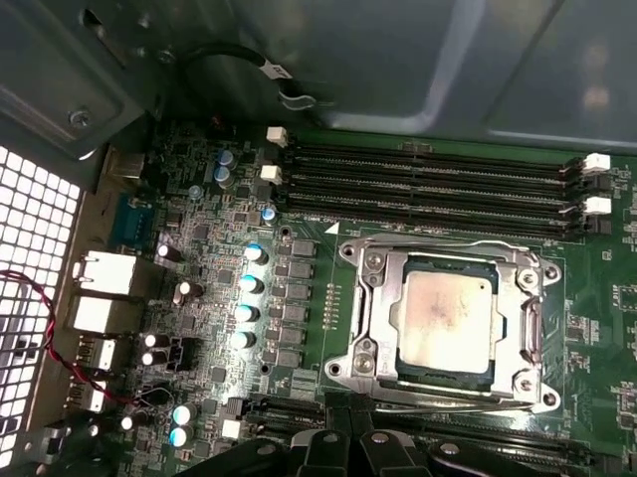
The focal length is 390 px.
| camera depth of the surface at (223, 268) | 19.5 cm. |
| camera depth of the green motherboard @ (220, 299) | 19.2 cm. |
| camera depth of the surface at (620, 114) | 16.5 cm. |
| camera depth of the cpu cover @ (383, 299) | 17.9 cm. |
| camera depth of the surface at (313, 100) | 18.7 cm. |
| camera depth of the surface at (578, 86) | 15.1 cm. |
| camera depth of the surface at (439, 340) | 17.2 cm. |
